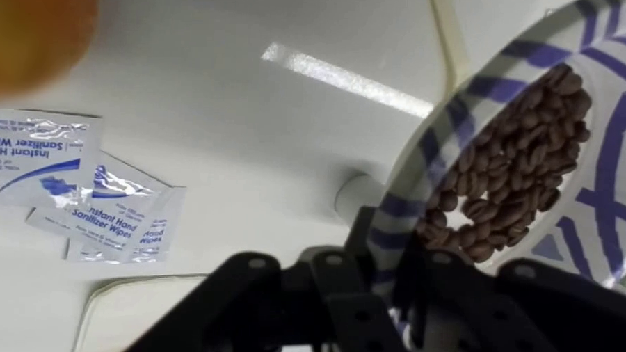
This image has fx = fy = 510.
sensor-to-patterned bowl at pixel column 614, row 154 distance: 8 inches.
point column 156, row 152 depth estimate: 10 inches.
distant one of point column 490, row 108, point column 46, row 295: Point column 46, row 295.
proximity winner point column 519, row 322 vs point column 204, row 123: Point column 519, row 322.
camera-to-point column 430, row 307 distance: 5 inches.
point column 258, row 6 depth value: 10 inches.
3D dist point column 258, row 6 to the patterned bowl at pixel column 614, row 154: 7 inches.
